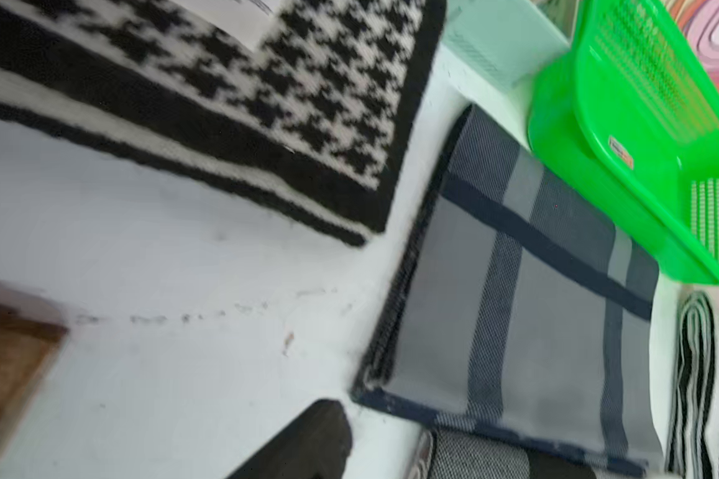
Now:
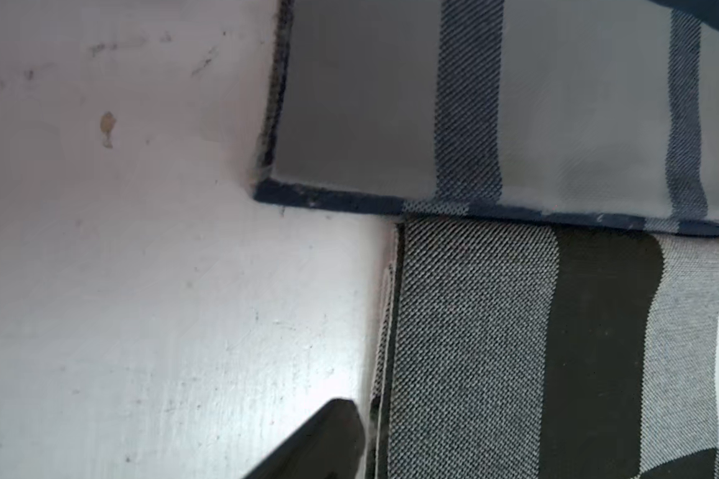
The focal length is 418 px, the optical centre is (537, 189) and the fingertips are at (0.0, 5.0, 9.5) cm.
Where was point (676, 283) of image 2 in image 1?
out of view
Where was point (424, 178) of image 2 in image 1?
[459, 398]
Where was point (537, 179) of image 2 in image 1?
[522, 409]
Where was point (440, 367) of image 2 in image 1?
out of view
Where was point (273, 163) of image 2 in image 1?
[381, 376]
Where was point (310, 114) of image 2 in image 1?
[408, 348]
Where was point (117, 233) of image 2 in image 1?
[267, 414]
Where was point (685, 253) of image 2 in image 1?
out of view
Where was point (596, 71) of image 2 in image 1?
[561, 335]
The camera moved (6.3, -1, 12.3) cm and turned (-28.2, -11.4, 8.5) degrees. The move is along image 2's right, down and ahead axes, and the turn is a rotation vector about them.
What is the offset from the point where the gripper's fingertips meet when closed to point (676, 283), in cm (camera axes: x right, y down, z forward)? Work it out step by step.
In image 1: out of view, so can't triangulate
Depth: about 26.0 cm
Right of the camera: about 8.6 cm
Down from the camera: about 5.5 cm
From the fingertips = (right, down, depth) - fingertips = (8.6, 5.5, 26.0) - (0.0, 5.0, 9.5) = (8.6, 0.5, 16.5) cm
Between the fingers? no
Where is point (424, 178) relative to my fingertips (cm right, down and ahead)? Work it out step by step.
In image 1: (459, 398)
Lens distortion: small
Without the rotation = (459, 398) rotated by (28.2, 11.4, -8.5) degrees = (562, 178)
Shift in x = 562 - 424 = 138 px
Pixels from centre = 562 - 537 = 25 px
Depth = (focal length * move right - pixels from centre * move ahead) / shift = (418 * 6.3 - 25 * 12.3) / 138 = (2633.4 - 307.5) / 138 = 2325.9 / 138 = 16.9 cm
Right of the camera = (x - centre x) * depth / focal length = (424 - 537) * 16.9 / 418 = -4.6 cm
Down from the camera = (y - centre y) * depth / focal length = (178 - 189) * 16.9 / 418 = -0.4 cm
From the fingertips = (right, down, depth) - fingertips = (-4.6, -0.4, 16.9) - (0.0, 5.0, 9.5) = (-4.6, -5.4, 7.4) cm
Between the fingers? no
